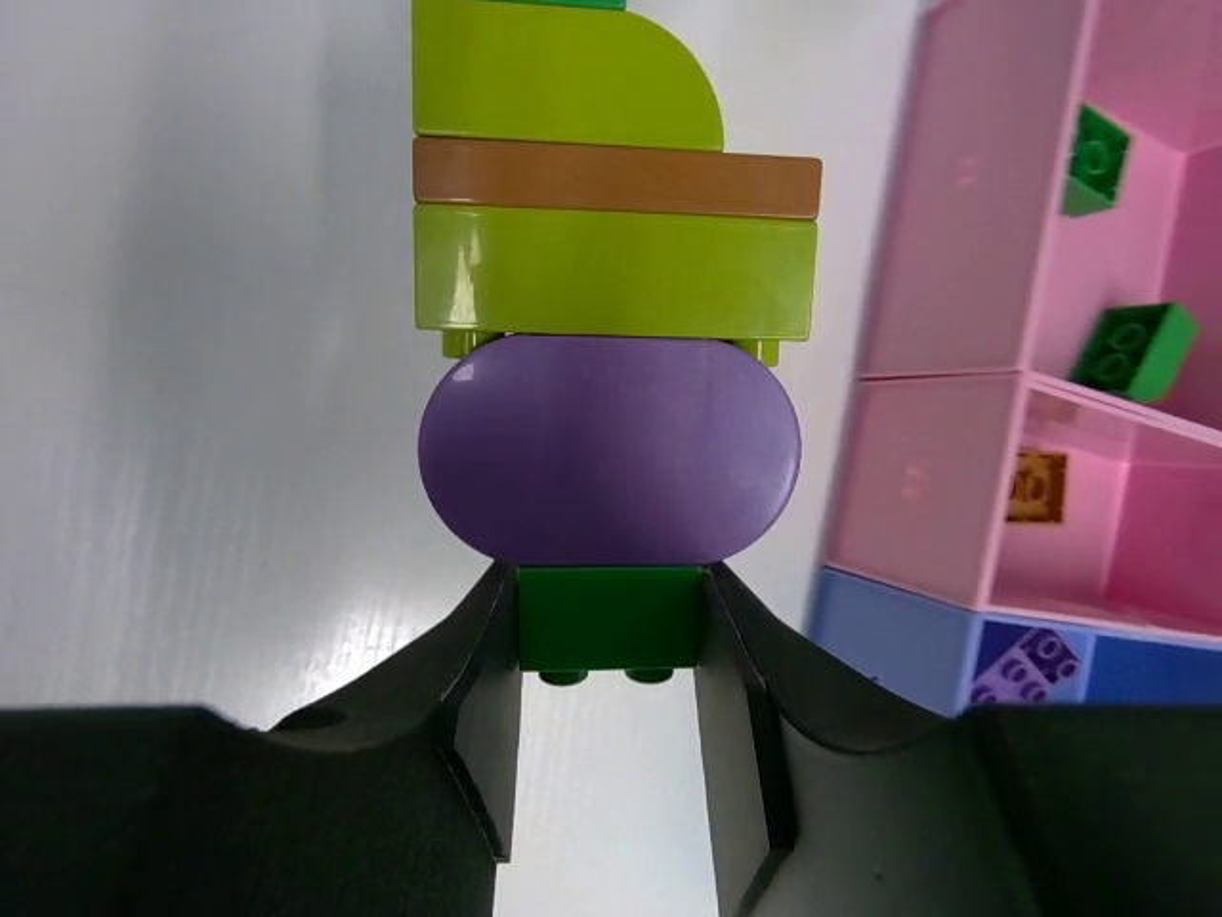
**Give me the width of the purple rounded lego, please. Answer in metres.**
0.037

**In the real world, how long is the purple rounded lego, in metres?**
0.061

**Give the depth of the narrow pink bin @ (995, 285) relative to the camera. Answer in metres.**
0.237

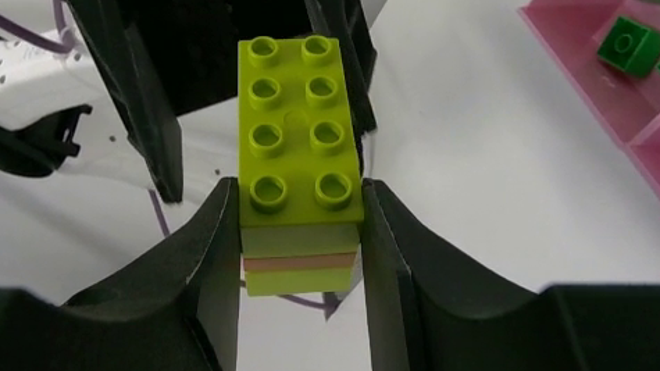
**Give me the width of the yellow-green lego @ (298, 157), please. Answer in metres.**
0.031

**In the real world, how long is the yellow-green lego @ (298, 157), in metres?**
0.064

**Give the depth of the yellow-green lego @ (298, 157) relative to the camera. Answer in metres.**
0.142

